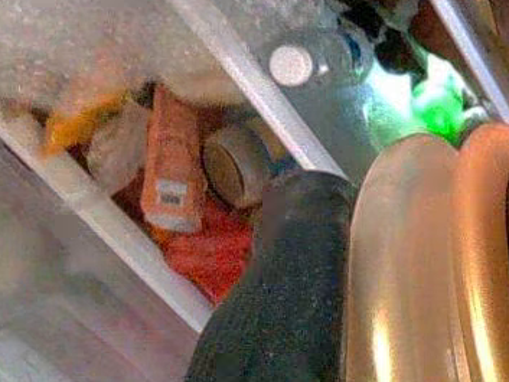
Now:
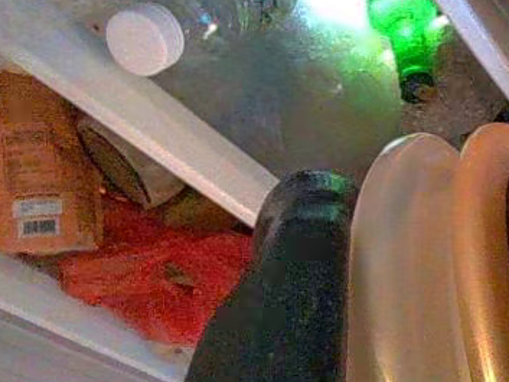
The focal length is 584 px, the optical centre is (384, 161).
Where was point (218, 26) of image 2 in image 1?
[328, 68]
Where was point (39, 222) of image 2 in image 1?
[170, 197]
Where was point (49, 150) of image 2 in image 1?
[185, 152]
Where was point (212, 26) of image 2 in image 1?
[325, 67]
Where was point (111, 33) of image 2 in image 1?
[275, 58]
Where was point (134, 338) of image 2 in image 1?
[206, 308]
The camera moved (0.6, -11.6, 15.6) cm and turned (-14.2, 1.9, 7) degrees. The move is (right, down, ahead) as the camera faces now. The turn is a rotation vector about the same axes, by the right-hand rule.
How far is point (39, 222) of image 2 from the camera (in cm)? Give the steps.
In image 1: (170, 197)
Lens distortion: small
Without the rotation = (170, 197) rotated by (14.2, -1.9, -7) degrees = (143, 79)
Parallax in y = 79 - 222 = -143 px
Pixels from centre = 79 - 161 = -82 px
Depth = (focal length × move down - pixels from centre × move ahead) / parallax = (584 × (-11.6) - (-82) × 15.6) / (-143) = (-6774.4 - (-1279.2)) / (-143) = -5495.2 / (-143) = 38.4 cm
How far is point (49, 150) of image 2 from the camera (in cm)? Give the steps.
In image 1: (185, 152)
Lens distortion: small
Without the rotation = (185, 152) rotated by (14.2, -1.9, -7) degrees = (148, 30)
Parallax in y = 30 - 150 = -120 px
Pixels from centre = 30 - 161 = -131 px
Depth = (focal length × move down - pixels from centre × move ahead) / parallax = (584 × (-11.6) - (-131) × 15.6) / (-120) = (-6774.4 - (-2043.6)) / (-120) = -4730.8 / (-120) = 39.4 cm
